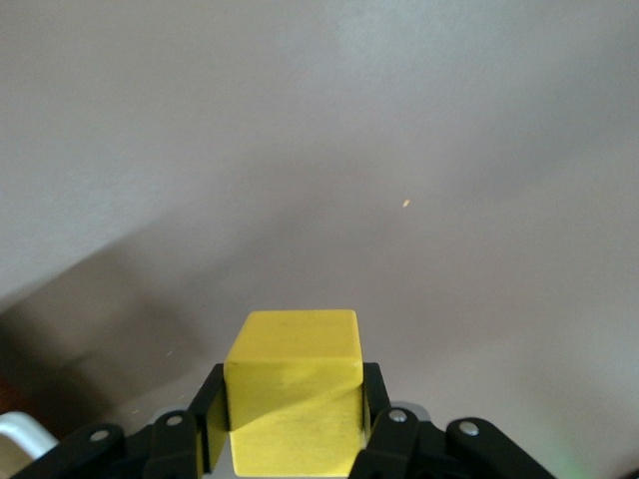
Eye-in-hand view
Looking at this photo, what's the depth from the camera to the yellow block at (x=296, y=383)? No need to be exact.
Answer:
Around 0.14 m
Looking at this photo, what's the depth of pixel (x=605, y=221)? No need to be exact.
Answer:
Around 0.38 m
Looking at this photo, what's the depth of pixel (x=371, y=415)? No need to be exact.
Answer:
Around 0.12 m
